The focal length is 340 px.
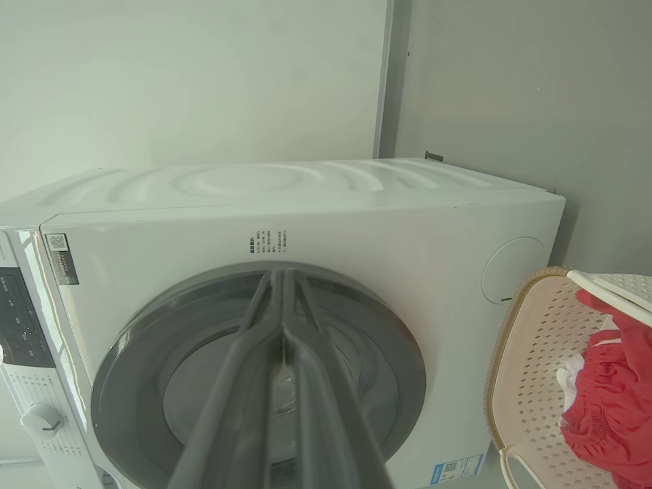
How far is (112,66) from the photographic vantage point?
0.795 m

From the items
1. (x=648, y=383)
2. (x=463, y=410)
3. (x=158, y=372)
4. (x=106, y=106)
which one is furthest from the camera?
(x=106, y=106)

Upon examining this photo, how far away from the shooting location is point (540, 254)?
19.95 inches

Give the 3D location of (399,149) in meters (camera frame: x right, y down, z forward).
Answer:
(0.215, -0.284, 1.051)

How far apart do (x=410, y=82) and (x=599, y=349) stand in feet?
2.586

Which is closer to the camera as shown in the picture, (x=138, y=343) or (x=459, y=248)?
(x=138, y=343)

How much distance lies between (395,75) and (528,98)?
48.8 centimetres

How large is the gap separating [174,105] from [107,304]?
0.643 m

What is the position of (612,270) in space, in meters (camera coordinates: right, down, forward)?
(0.370, 0.034, 0.452)

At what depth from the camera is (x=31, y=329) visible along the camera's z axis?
0.428 meters

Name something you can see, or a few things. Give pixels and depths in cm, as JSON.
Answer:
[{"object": "basket", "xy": [532, 352], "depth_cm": 46.4}]

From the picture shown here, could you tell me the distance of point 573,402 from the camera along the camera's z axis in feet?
1.492

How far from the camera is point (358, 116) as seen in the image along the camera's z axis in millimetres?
973

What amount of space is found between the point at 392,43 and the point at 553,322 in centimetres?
80.7

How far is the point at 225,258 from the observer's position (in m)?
0.405

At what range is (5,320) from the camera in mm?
425

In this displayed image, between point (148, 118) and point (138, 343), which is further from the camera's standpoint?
point (148, 118)

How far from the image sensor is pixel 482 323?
1.738 ft
